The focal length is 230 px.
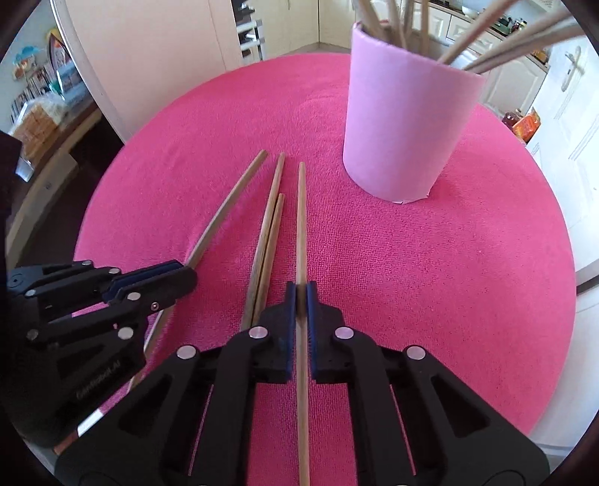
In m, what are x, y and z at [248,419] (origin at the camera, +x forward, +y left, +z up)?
(0.045, 0.014, -0.050)

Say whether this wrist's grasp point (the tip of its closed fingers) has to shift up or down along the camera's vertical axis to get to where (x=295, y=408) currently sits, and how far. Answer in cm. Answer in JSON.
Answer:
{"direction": "down", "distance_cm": 6.9}

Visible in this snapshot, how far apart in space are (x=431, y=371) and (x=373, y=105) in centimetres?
12.4

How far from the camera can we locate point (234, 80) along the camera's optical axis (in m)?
0.268

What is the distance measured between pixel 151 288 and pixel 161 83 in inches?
14.80

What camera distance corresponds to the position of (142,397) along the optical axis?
0.142 ft

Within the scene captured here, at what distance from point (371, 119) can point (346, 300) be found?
10.9cm

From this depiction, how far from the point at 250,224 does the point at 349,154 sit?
0.089m

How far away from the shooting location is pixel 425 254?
14.7 cm

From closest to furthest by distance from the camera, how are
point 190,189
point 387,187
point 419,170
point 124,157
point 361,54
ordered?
1. point 361,54
2. point 419,170
3. point 387,187
4. point 190,189
5. point 124,157

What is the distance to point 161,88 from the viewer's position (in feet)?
0.968

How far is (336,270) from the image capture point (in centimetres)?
14.6

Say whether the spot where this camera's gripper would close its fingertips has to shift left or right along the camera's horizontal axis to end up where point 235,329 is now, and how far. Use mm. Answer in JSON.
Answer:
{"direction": "left", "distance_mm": 42}

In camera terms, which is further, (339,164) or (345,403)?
(339,164)

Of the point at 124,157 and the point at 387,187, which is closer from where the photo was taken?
the point at 387,187

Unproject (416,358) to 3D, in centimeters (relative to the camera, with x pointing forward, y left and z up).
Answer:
(6.2, -3.9, -4.3)

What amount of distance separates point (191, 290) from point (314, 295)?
3.27 inches

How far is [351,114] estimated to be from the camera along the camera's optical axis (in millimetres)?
135

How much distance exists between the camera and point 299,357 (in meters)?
0.112

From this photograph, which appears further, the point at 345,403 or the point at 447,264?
the point at 447,264

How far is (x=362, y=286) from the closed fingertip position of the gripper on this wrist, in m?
0.040

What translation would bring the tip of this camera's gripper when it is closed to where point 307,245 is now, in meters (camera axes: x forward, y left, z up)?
(0.026, -0.003, 0.027)

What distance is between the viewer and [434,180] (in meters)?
0.147

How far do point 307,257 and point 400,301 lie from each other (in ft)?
0.221

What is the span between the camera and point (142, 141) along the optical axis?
225 mm

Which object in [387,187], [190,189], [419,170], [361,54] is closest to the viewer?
[361,54]

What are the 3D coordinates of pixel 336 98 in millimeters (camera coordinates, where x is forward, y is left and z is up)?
(230, -39, 151)
